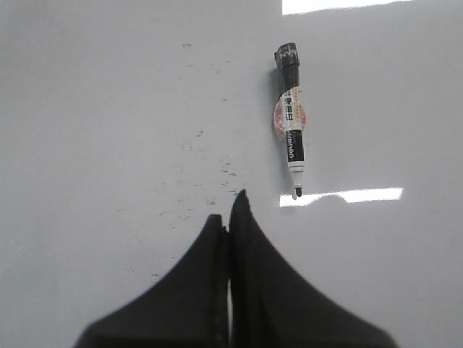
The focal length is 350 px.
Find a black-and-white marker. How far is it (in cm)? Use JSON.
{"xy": [289, 123], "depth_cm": 31.1}
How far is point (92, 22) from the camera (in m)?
0.367
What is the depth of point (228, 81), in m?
0.347
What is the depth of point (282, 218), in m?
0.323
